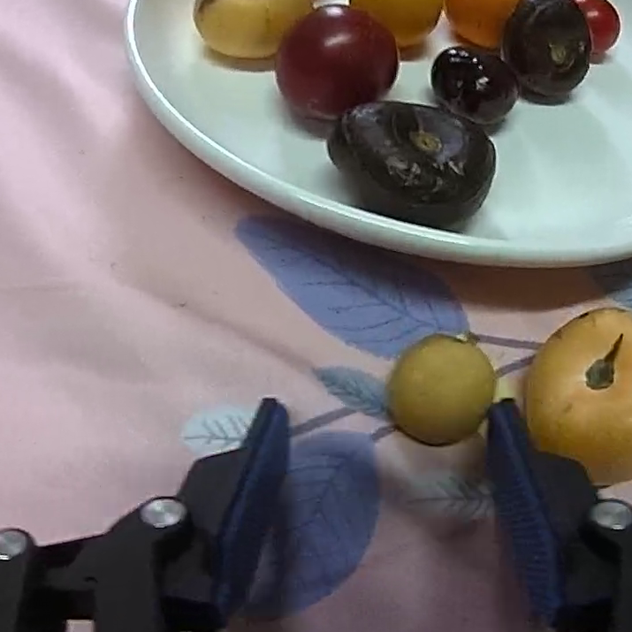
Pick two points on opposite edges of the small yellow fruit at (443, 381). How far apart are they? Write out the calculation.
True size ≈ 2.8 cm
Edges: (416, 441), (465, 334)
Size in pixels = √((465 - 416)² + (441 - 334)²) = 118 px
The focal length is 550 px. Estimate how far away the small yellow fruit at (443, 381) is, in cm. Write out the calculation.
Depth = focal length × true size / size in pixels = 550 × 2.8 / 118 = 13.1 cm
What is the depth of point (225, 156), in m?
0.131
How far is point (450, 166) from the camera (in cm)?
14.6
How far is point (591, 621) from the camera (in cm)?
6.4
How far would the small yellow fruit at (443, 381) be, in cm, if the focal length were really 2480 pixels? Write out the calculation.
Depth = focal length × true size / size in pixels = 2480 × 2.8 / 118 = 58.8 cm
